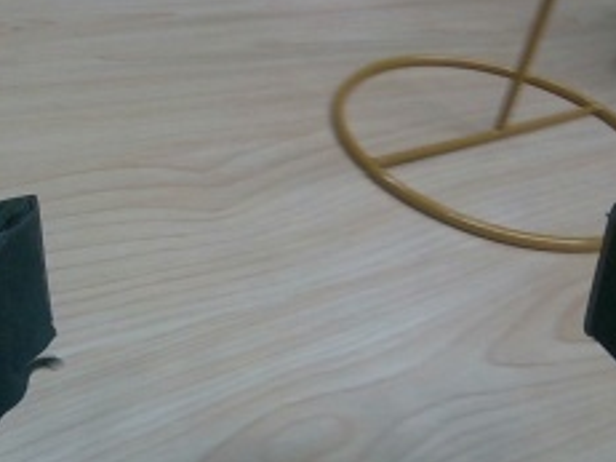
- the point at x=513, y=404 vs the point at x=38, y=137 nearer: The point at x=513, y=404
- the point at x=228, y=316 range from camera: 18 cm
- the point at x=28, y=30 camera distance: 31 cm
